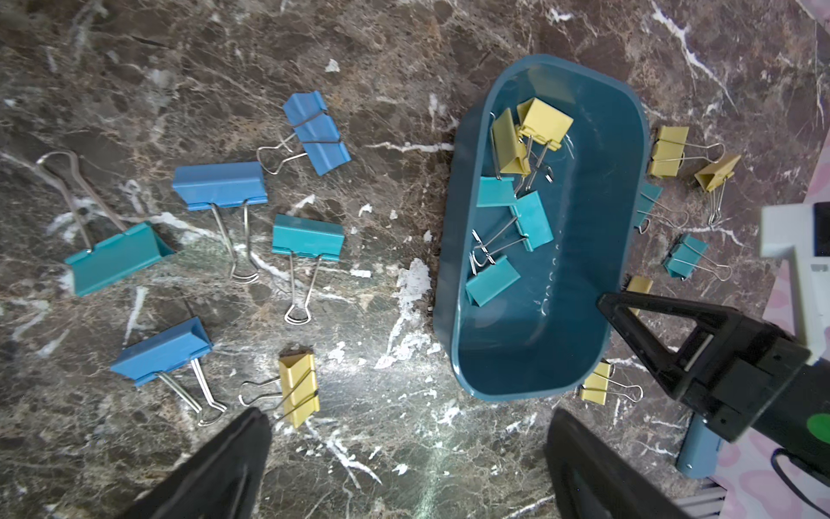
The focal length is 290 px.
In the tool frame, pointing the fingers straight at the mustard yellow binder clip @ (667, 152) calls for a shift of 29.5cm right and 4.1cm up.
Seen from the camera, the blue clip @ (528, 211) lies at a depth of 27.7cm.
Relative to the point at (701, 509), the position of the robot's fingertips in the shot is higher.
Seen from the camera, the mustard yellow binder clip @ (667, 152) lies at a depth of 32.6cm.
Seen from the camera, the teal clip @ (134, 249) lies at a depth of 18.6cm.
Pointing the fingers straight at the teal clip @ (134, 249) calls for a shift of 17.3cm left and 0.9cm up.
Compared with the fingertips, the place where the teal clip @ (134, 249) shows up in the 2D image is higher.
